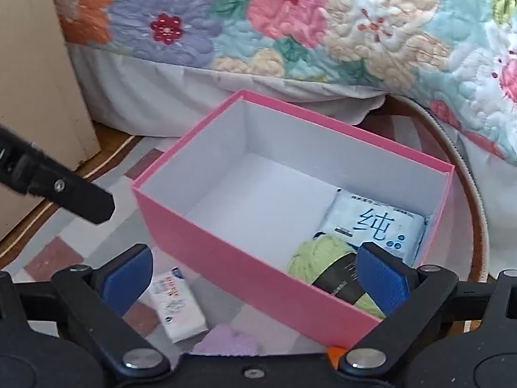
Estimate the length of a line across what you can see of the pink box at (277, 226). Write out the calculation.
Real size ≈ 23.0 cm
Edge pixels: (247, 302), (322, 115)
Size in pixels = √((322 - 247)² + (302 - 115)²) = 201 px
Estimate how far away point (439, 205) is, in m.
0.356
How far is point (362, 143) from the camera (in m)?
0.424
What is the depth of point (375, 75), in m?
0.414
